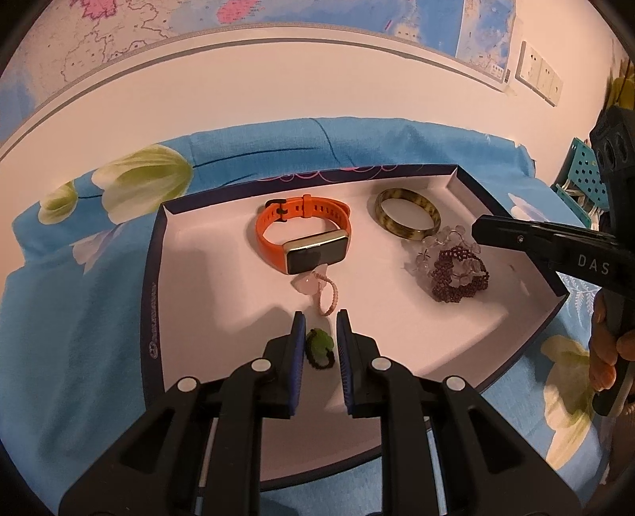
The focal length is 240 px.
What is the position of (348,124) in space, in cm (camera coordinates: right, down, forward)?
(3.3, -14.9, 24.8)

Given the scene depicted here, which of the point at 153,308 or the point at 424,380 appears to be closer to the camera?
the point at 424,380

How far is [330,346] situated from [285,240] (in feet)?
0.28

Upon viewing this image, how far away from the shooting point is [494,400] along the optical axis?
106 mm

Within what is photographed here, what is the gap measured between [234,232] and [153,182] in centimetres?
13.0

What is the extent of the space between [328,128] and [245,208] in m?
0.14

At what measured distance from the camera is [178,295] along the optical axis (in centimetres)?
14.0

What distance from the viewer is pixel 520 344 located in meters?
0.13

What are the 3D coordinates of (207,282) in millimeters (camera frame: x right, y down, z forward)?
(-74, 18, 148)

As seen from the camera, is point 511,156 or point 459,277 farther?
point 511,156

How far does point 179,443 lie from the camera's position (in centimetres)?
4.1

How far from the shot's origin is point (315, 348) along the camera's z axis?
12.2cm

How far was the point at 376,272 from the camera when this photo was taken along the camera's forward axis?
165mm

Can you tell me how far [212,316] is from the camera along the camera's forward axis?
0.14m

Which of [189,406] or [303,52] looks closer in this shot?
[189,406]

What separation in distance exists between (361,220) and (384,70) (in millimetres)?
193

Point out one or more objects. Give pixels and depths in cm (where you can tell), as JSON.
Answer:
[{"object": "beaded bracelets", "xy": [453, 268]}, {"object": "bangle", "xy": [408, 214]}, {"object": "watch", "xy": [304, 234]}, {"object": "small pendant", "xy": [320, 344], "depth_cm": 12.2}, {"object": "tray", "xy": [153, 318], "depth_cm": 10.7}, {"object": "corded charm", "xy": [314, 287], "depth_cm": 14.8}]

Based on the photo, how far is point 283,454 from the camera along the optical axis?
0.09 metres
